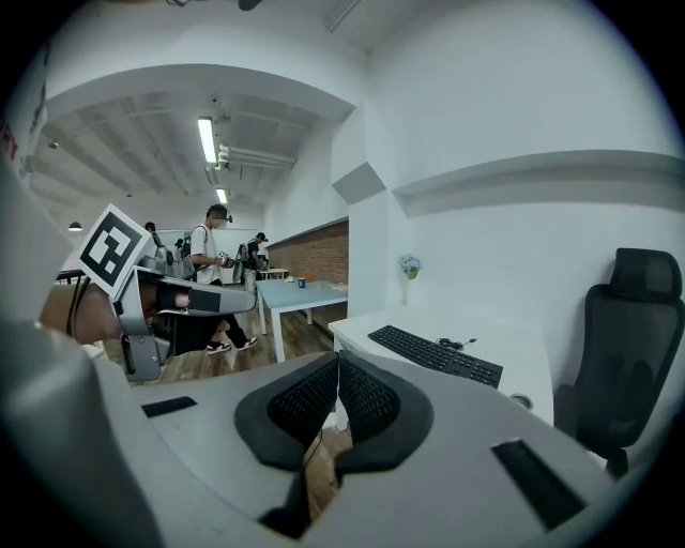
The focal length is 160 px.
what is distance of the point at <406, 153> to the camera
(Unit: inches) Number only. 30.7
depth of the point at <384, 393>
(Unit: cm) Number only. 6.6
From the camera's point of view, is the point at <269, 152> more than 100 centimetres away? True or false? True.
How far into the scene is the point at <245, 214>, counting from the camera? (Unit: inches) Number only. 179.0
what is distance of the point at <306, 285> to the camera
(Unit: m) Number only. 1.683
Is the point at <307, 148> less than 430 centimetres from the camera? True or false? True.
